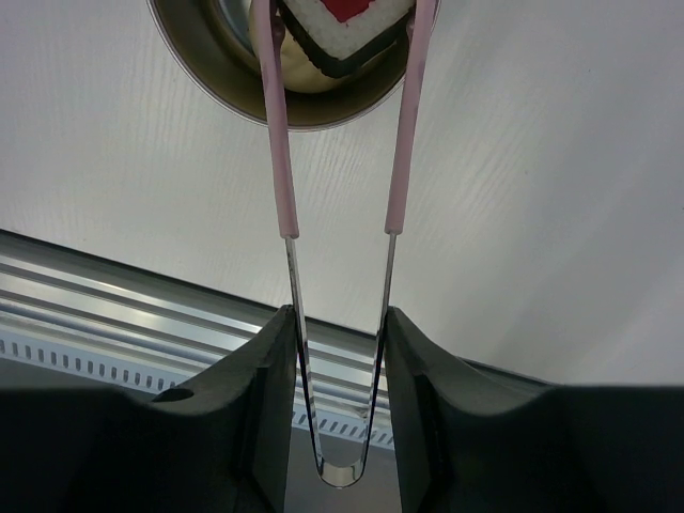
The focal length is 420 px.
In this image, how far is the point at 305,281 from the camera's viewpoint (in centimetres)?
32.6

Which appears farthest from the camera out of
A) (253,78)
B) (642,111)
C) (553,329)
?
(553,329)

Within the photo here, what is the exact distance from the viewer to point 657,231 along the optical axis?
0.962ft

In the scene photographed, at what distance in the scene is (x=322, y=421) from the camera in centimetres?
42.8

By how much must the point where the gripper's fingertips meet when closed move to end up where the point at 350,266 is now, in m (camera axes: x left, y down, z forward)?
(-0.005, -0.015, 0.168)

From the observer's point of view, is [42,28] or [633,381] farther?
[633,381]

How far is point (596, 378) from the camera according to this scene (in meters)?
0.387

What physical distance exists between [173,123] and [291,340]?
0.647 feet

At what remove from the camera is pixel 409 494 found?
0.094 metres

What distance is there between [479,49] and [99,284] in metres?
0.319

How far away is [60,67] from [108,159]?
5.7cm

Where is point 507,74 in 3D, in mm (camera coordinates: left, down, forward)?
(-92, -106, 236)

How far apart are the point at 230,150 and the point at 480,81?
0.515 feet

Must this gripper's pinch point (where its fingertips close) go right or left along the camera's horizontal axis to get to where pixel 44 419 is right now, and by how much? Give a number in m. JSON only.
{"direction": "left", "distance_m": 0.022}

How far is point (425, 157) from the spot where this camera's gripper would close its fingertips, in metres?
0.154

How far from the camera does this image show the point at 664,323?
34.4 centimetres

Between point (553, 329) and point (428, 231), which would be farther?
point (553, 329)

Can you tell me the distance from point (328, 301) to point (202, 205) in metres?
0.121

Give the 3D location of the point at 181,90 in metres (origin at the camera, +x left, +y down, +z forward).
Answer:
(0.098, -0.101, 0.246)

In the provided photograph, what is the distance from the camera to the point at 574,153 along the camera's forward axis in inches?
10.33

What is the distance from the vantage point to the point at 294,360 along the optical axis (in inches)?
5.05

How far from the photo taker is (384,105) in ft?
0.814

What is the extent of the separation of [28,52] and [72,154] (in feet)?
0.196

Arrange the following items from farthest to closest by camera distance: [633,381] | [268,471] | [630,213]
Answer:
1. [633,381]
2. [630,213]
3. [268,471]

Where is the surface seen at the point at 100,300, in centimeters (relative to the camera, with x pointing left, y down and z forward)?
(20.2, 3.3, 34.2)

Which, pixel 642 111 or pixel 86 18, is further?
pixel 642 111

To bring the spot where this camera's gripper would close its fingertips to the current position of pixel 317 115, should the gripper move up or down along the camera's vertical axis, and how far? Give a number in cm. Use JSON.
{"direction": "up", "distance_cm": 8.9}
